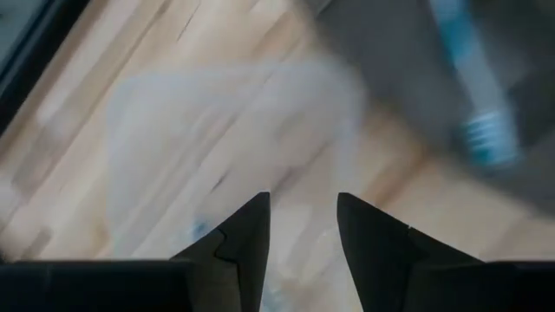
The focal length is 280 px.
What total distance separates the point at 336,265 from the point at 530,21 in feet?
0.714

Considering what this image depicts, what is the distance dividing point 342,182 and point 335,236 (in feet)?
0.136

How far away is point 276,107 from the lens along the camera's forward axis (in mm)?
221

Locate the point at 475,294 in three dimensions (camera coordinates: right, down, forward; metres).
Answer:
(0.028, 0.020, 0.040)

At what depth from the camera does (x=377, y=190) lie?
0.208 metres

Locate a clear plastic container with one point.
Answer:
(226, 138)

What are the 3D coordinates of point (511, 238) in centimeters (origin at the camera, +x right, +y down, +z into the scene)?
(16.1, 5.6, 19.3)

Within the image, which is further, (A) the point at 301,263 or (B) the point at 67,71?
(B) the point at 67,71

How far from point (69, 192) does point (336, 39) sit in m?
0.268

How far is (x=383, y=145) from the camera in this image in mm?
207

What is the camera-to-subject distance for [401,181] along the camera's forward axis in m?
0.205

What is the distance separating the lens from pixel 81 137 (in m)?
0.251

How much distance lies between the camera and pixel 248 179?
22.5cm

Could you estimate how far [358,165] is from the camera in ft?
0.691

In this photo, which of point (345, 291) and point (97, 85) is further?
point (97, 85)

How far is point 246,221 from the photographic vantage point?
0.080m

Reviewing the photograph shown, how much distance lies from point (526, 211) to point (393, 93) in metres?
0.122

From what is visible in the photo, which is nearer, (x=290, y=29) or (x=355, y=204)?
(x=355, y=204)
